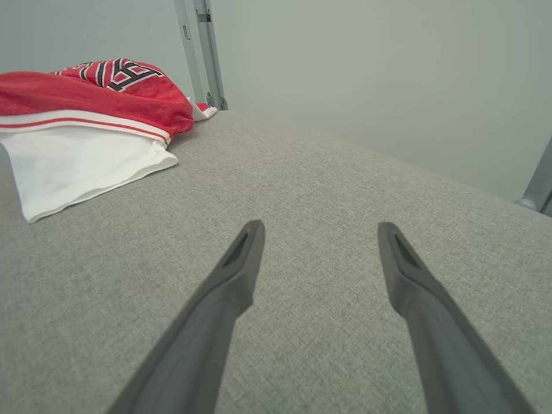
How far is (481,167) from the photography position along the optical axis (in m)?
0.480

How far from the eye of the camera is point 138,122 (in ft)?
1.077

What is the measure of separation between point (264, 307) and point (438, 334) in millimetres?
106

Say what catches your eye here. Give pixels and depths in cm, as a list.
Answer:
- garment [83, 120]: 31.0 cm

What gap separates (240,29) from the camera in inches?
32.52

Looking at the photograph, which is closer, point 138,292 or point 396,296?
point 396,296

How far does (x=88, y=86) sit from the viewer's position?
31.4 cm

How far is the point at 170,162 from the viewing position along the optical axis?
1.014ft

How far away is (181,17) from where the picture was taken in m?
0.858

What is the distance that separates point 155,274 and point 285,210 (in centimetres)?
9.9

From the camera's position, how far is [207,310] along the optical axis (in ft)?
0.241

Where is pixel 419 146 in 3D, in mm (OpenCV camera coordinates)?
(293, -123, 557)

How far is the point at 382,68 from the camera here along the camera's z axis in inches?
21.71

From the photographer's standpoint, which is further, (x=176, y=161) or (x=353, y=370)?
(x=176, y=161)

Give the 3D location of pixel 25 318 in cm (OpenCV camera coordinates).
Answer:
(-14.2, 6.4, 17.5)

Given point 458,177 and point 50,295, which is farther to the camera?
point 458,177

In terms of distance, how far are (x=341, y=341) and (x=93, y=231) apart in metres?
0.201
